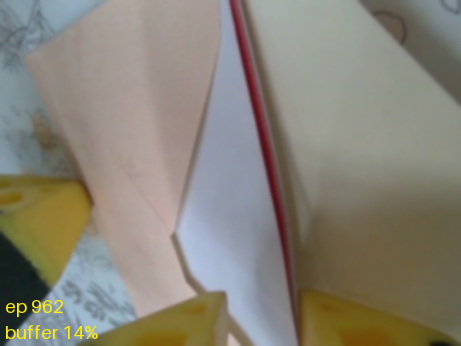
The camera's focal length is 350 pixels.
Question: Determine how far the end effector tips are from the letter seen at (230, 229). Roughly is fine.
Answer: About 1 inch

